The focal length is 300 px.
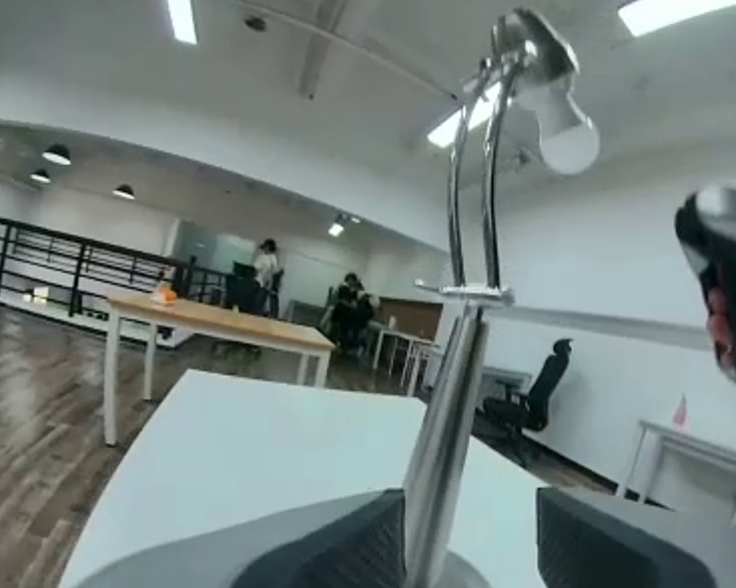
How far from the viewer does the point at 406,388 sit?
425.6 centimetres

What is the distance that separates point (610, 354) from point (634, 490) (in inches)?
47.14

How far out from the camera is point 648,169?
75.49 inches

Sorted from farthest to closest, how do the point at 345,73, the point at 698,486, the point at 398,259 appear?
1. the point at 398,259
2. the point at 345,73
3. the point at 698,486

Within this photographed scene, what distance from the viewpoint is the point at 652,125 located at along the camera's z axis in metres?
1.745

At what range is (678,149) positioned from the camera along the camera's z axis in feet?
5.403

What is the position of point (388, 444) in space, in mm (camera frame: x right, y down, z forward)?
(26, 279, 524)

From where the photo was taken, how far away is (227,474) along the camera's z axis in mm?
342

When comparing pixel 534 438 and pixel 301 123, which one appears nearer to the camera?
pixel 534 438

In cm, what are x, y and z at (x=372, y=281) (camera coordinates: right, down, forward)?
(7.5, -24.4, 620.1)

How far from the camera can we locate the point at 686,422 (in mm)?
1187

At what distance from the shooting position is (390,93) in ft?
10.716

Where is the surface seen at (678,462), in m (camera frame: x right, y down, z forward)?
(2.141, 1.182, 1.163)

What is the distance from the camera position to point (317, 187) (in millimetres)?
3884

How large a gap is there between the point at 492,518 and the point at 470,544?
0.070 meters

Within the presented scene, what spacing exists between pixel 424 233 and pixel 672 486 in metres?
4.101

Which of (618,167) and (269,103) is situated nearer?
(618,167)

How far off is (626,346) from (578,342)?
1.674 feet

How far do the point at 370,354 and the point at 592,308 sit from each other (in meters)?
4.301

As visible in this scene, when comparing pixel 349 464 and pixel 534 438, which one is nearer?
pixel 349 464

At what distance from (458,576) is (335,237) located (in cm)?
603.4

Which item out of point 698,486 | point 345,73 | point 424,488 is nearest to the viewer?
point 424,488

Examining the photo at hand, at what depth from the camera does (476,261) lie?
4140mm
